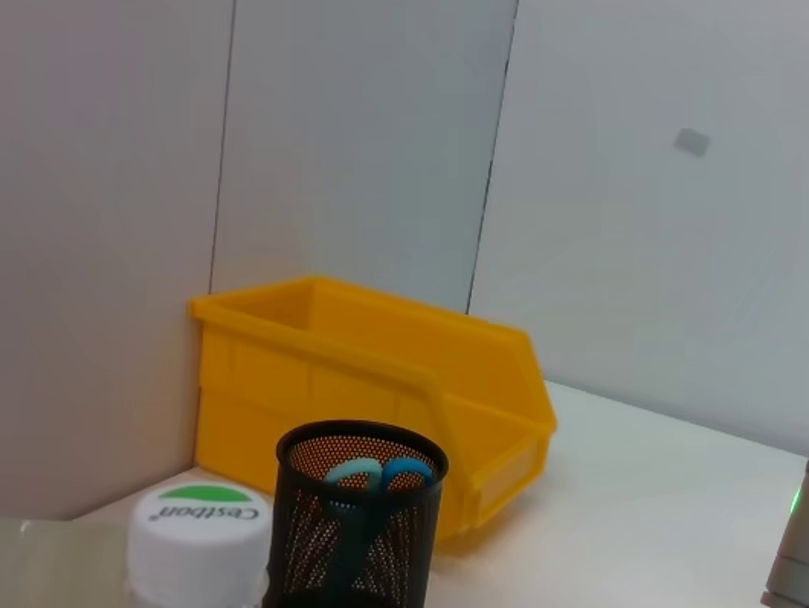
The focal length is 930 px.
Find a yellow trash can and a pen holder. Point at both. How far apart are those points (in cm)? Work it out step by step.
Yellow trash can: at (302, 352), depth ≈ 56.8 cm
Pen holder: at (351, 544), depth ≈ 42.0 cm
Offset in the image plane ≈ 9.4 cm
Depth offset = 56.8 - 42.0 = 14.8 cm
Total distance = √(offset in the image plane² + depth offset²) = √(9.4² + 14.8²) = 17.5 cm
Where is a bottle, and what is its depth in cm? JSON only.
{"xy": [199, 536], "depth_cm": 20.6}
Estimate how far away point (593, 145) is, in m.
0.906
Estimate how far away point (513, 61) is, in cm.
92.3
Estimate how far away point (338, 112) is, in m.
0.696
